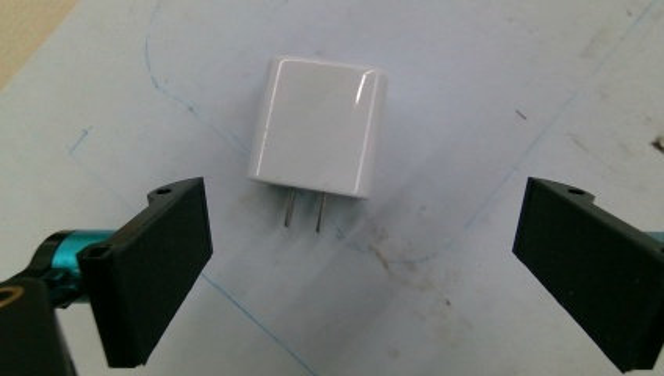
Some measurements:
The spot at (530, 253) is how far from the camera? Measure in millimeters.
Its depth is about 96mm.
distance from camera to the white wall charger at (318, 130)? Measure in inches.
I'd say 5.0in.
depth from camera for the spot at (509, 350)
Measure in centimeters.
14.0cm.
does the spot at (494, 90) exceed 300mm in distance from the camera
no
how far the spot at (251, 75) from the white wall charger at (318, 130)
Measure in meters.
Close to 0.051m.
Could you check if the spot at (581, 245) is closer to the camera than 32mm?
no
